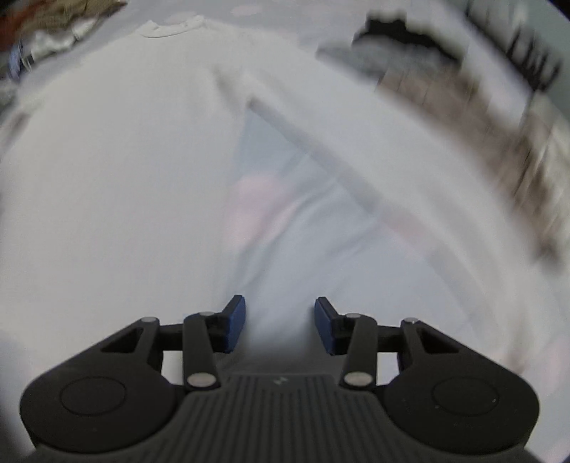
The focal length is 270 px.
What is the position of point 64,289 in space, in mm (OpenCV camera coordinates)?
(-229, 50, 202)

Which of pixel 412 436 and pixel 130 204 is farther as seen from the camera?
pixel 130 204

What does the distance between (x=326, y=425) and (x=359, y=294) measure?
172mm

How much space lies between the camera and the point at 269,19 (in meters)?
0.412

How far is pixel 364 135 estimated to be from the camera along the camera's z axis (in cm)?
26.5

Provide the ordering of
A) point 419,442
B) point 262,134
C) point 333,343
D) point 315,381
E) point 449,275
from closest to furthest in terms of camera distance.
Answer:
point 419,442 → point 315,381 → point 333,343 → point 449,275 → point 262,134

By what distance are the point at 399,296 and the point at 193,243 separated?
18.2 cm

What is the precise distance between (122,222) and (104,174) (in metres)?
0.079

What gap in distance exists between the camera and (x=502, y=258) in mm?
194

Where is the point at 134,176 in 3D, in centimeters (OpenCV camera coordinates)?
(-16.4, -7.1, 24.9)

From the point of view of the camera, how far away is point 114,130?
27.7 centimetres

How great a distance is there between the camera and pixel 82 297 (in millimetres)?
200

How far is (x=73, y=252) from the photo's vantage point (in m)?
0.217

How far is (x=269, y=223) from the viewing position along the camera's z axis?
23.2 cm

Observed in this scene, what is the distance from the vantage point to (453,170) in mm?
240

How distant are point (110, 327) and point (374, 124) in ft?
1.115

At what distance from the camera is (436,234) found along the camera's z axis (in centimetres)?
21.7

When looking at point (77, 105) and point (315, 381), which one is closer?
point (315, 381)

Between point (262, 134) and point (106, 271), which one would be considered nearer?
point (106, 271)

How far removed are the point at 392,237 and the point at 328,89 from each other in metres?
0.213

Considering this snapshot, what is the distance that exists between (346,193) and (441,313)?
14.2 centimetres

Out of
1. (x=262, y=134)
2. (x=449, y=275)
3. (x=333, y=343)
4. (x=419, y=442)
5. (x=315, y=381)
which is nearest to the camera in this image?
(x=419, y=442)

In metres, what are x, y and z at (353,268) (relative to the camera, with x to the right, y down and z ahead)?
(0.056, 0.022, 0.216)
